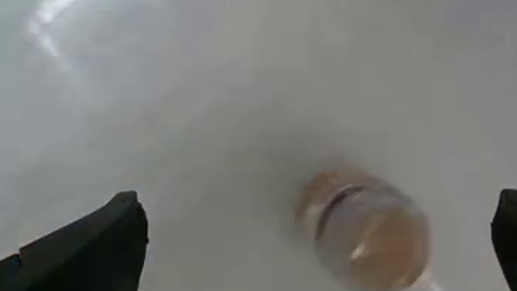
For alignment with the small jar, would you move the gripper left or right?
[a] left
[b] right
[b] right

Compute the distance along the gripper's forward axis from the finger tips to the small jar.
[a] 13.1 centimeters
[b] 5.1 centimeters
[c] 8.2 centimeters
[b] 5.1 centimeters

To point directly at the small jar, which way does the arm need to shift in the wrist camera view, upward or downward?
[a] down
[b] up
[a] down

